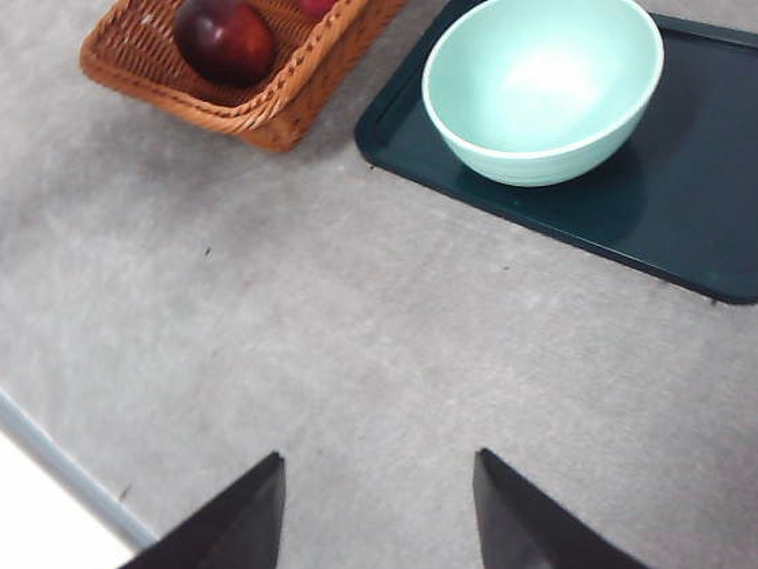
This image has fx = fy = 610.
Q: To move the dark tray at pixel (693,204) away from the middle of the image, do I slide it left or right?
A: right
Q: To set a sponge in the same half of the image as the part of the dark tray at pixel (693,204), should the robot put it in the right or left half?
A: right
